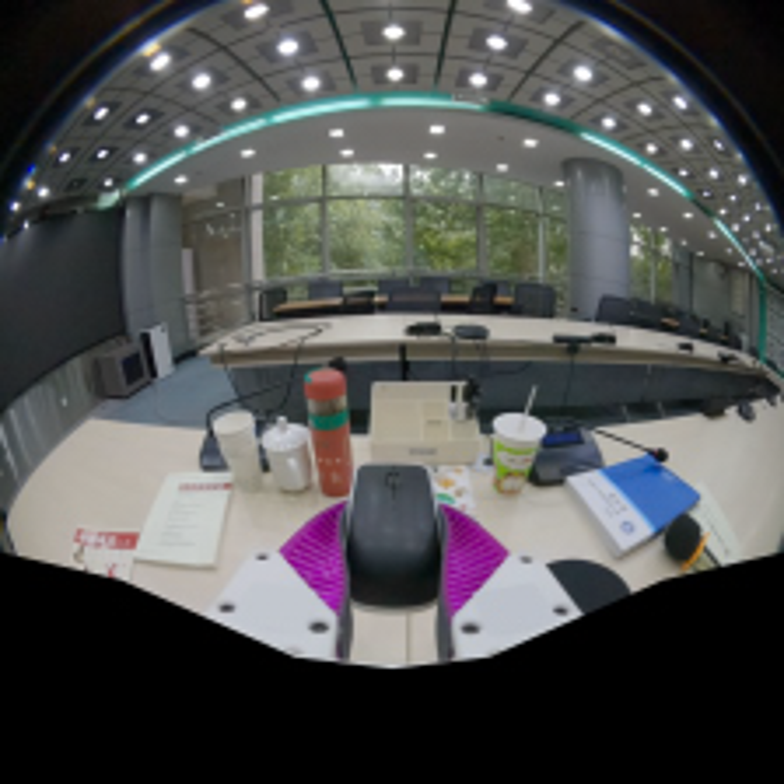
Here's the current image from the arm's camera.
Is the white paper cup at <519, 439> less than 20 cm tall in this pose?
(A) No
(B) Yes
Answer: B
